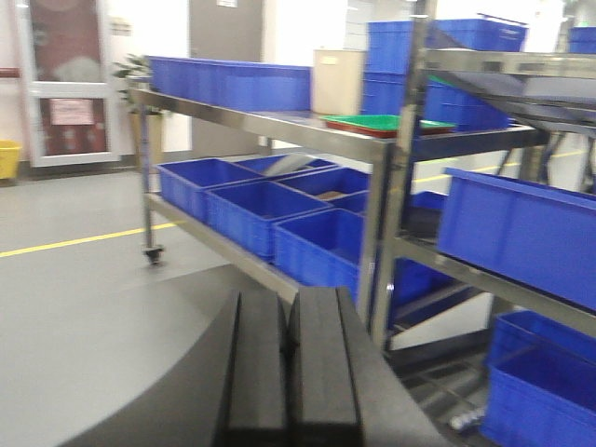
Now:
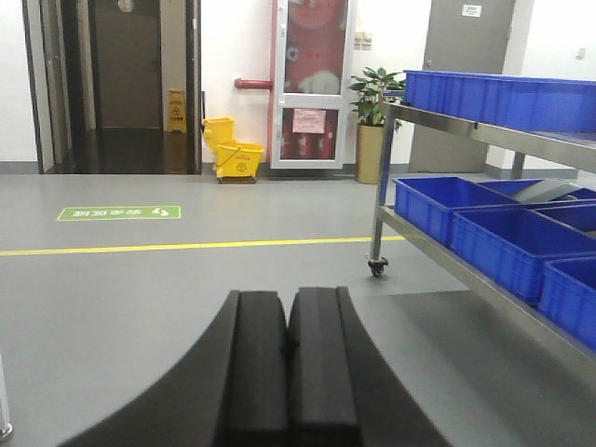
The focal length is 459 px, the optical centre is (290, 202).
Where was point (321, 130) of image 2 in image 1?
[89, 121]
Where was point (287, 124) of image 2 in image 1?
[46, 116]
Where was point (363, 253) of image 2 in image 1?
[139, 243]
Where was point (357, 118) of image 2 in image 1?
[127, 107]
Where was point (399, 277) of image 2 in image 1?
[176, 260]
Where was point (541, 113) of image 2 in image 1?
[262, 95]
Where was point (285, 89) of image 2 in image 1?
[37, 77]
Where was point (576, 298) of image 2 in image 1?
[297, 249]
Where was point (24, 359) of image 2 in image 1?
out of view
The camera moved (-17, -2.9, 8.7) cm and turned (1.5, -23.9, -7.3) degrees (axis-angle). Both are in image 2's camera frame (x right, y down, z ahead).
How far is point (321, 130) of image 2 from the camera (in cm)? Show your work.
In image 1: (89, 121)
Lens distortion: small
Corrected for the turn = (89, 121) rotated by (-1.5, 23.9, 7.3) degrees = (302, 128)
Shift in x = 302 - 321 = -19 px
Pixels from centre = 302 - 290 = 12 px
Depth = (focal length * move right - pixels from centre * move ahead) / shift = (459 * (-17) - 12 * 8.7) / (-19) = (-7803 - 104.4) / (-19) = -7907.4 / (-19) = 416.2 cm
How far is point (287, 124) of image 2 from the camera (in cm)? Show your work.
In image 1: (46, 116)
Lens distortion: small
Corrected for the turn = (46, 116) rotated by (-1.5, 23.9, 7.3) degrees = (268, 122)
Shift in x = 268 - 287 = -19 px
Pixels from centre = 268 - 290 = -22 px
Depth = (focal length * move right - pixels from centre * move ahead) / shift = (459 * (-17) - (-22) * 8.7) / (-19) = (-7803 - (-191.4)) / (-19) = -7611.6 / (-19) = 400.6 cm
